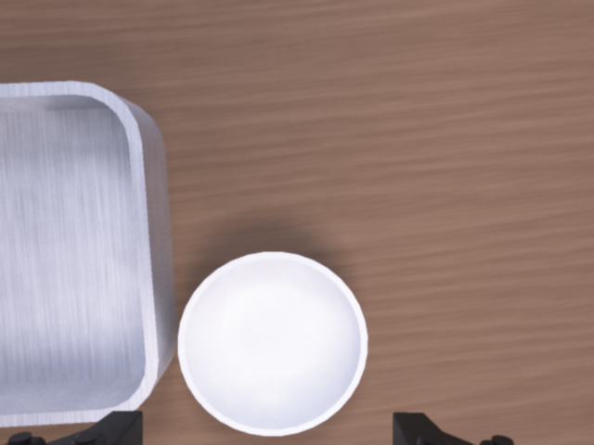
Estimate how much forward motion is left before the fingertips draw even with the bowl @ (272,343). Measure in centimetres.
Around 10.7 centimetres forward.
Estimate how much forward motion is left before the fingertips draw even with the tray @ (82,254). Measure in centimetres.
Around 10.1 centimetres forward.
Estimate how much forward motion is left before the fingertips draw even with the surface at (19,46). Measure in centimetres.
Around 9.6 centimetres forward.
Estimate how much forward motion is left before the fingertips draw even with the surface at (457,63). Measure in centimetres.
Around 10.6 centimetres forward.
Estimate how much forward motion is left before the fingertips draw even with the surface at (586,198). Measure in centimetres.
Around 11.3 centimetres forward.
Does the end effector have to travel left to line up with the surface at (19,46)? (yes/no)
yes
